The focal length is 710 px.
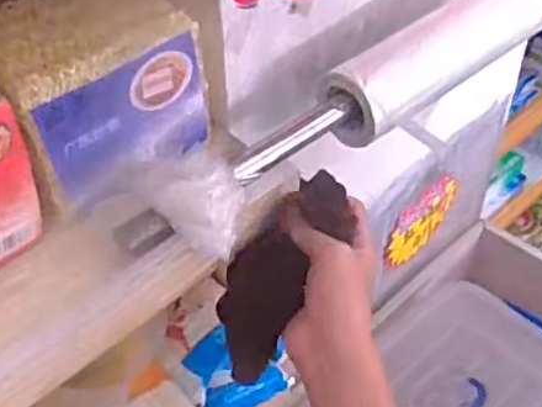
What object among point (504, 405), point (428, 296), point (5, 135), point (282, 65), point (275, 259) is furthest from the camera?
point (428, 296)

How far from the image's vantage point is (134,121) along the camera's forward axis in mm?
463

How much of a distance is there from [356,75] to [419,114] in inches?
2.74

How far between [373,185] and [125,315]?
0.46 meters

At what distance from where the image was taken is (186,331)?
2.128 ft

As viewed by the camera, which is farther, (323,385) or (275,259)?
(275,259)

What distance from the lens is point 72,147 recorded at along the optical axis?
44.2 centimetres

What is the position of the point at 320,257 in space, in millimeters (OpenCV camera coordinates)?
(34, 37, 488)

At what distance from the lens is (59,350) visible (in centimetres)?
42.1

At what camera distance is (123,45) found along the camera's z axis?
1.482 ft

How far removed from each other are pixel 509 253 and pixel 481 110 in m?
0.38

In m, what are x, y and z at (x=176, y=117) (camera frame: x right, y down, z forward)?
(-0.065, -0.058, 0.486)

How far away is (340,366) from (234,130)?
8.35 inches

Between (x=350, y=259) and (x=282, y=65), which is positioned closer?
(x=350, y=259)

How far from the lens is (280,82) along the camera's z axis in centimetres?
59.0

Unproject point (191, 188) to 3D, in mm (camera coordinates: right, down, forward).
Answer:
(-49, -9, 435)

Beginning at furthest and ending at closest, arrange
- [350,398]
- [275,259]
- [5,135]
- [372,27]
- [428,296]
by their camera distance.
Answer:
[428,296] → [372,27] → [275,259] → [350,398] → [5,135]

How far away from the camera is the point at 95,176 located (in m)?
0.46

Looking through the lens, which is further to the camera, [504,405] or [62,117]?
[504,405]

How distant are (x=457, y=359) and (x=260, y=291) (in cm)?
52.6

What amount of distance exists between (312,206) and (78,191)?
6.50 inches

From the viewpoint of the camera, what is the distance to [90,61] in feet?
1.44

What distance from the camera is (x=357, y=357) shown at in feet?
1.50
